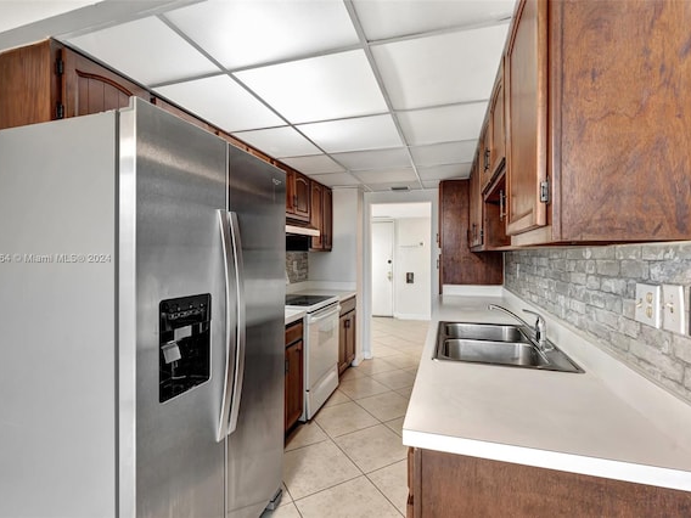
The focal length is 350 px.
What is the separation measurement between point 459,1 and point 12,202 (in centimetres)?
167

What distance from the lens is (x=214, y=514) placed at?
1345 mm

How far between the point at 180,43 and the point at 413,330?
18.2 ft

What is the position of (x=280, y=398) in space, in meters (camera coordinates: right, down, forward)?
(-0.35, 0.75, 1.89)

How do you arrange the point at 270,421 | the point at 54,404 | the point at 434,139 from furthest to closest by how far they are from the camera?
the point at 434,139 → the point at 270,421 → the point at 54,404

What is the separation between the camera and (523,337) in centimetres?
209

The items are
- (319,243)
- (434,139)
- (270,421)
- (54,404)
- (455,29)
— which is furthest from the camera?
(319,243)

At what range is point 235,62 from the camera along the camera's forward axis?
5.01ft

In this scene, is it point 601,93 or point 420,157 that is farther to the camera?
point 420,157

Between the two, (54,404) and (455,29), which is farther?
(455,29)

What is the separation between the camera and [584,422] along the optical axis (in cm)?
94

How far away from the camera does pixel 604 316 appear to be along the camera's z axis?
125 centimetres

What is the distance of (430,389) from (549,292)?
117cm

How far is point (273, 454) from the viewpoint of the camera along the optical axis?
1.81 metres

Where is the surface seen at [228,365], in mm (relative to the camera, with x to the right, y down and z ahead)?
(-459, 416, 1363)

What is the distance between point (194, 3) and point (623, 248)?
161cm

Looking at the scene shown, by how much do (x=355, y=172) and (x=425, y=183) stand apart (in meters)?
0.97

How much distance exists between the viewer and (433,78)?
5.43 ft

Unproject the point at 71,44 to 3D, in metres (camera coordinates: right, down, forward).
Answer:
(-1.10, -0.86, 1.39)

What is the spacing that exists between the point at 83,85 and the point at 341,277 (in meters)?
3.19

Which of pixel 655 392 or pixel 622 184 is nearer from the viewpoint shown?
pixel 622 184

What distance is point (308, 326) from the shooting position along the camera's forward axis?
2770mm

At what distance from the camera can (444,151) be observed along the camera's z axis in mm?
2796
